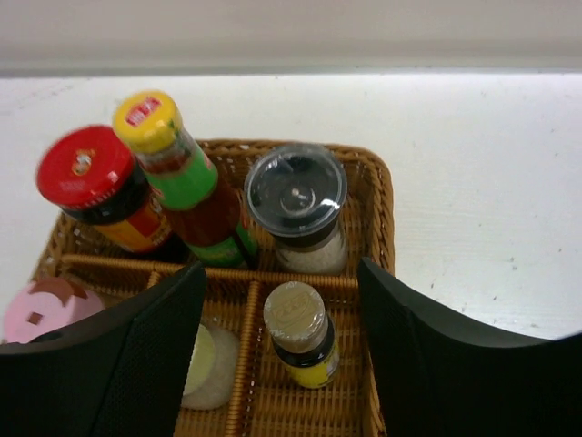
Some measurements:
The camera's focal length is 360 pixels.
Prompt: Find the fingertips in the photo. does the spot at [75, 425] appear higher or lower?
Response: In the photo, the spot at [75, 425] appears lower than the fingertips.

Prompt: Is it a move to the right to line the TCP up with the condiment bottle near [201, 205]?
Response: no

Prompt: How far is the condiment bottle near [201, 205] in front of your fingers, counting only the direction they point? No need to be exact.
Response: Close to 71 mm.

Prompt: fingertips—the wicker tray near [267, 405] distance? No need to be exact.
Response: About 183 mm.

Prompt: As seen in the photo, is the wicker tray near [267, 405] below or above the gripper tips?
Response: The wicker tray near [267, 405] appears below the gripper tips in the photo.

